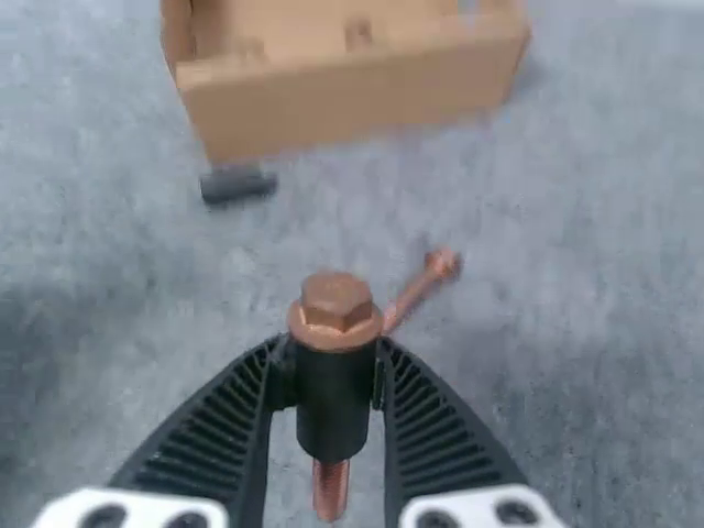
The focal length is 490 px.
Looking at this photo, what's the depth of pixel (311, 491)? 0.215 m
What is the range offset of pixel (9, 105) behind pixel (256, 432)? 0.236 m
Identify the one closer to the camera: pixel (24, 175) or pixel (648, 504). pixel (648, 504)
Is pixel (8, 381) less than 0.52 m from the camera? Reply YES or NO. YES
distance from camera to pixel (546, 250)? 0.276 m
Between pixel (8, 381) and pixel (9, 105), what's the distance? 0.198 m
